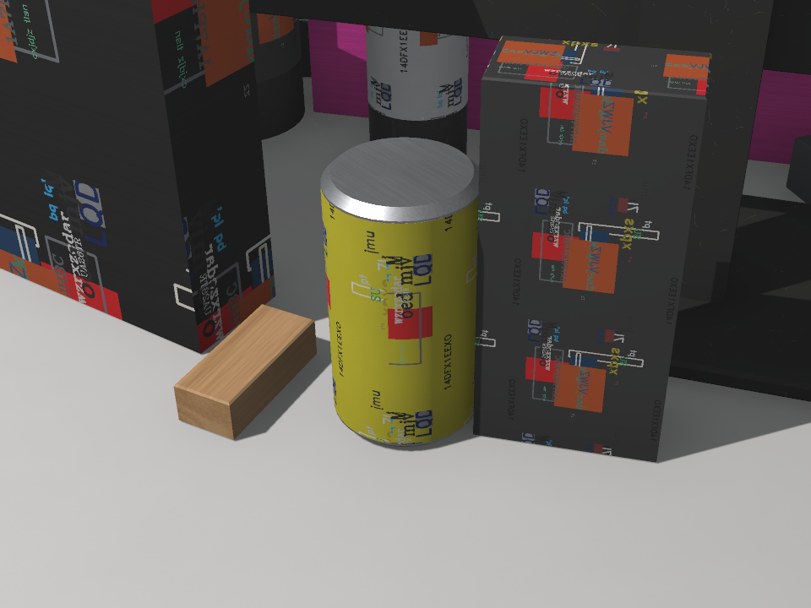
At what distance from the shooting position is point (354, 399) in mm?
523

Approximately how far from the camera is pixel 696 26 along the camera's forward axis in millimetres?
528

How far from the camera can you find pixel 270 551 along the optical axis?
48.3 centimetres

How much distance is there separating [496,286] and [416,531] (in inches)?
4.11

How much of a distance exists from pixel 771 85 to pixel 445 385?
0.326 m

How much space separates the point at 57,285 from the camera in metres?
0.632

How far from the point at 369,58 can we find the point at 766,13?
0.257 meters

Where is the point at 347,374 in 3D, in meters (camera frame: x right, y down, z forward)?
(-0.025, 0.030, 0.519)

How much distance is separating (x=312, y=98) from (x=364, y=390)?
0.359 metres

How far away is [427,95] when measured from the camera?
27.44 inches

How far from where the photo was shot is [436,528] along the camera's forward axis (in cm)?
49.2

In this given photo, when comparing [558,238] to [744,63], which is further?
[744,63]

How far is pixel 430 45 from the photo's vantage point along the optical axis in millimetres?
680

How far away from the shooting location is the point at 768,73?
2.330ft

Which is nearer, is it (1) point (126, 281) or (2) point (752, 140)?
(1) point (126, 281)

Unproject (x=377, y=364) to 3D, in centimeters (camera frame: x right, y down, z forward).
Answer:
(-1.2, 2.5, 50.4)

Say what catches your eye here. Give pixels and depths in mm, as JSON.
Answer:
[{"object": "box", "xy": [583, 239], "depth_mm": 468}, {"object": "block", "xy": [246, 371], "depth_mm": 544}]

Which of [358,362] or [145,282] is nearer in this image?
[358,362]
